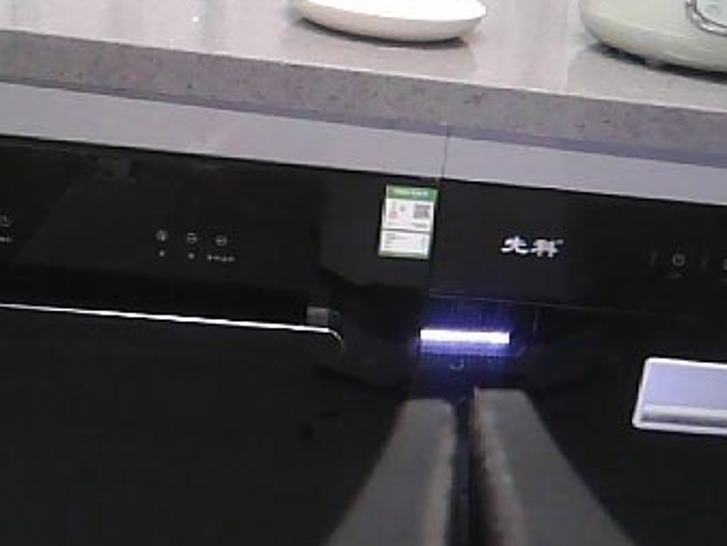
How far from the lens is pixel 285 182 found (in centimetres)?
91.6

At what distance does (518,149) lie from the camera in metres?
0.903

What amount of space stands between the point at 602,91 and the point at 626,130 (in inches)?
1.58

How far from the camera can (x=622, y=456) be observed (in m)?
1.032

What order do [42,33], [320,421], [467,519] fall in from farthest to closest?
[320,421] → [42,33] → [467,519]

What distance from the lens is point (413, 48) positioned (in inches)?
37.56

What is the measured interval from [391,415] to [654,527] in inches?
11.61

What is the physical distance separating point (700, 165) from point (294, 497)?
0.486m

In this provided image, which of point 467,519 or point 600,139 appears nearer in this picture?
point 467,519

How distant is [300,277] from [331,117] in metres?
0.149

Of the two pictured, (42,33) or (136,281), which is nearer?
(42,33)

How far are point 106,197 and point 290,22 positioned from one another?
23.9cm

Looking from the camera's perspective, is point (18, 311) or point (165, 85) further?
point (18, 311)

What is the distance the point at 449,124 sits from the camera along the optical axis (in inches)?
34.84

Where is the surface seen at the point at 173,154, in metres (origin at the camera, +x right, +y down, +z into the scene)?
(-0.157, -0.099, 0.904)

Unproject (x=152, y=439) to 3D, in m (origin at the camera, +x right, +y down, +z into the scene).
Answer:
(-0.189, 0.149, 1.007)

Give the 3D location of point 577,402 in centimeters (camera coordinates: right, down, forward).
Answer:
(20.1, 12.2, 100.7)

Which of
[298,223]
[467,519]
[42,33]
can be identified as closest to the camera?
[467,519]

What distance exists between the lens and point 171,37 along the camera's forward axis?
0.896m

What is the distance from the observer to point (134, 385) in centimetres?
98.3

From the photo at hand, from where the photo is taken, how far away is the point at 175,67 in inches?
34.25

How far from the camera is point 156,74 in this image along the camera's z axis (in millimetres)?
872

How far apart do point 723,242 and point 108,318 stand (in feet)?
1.776
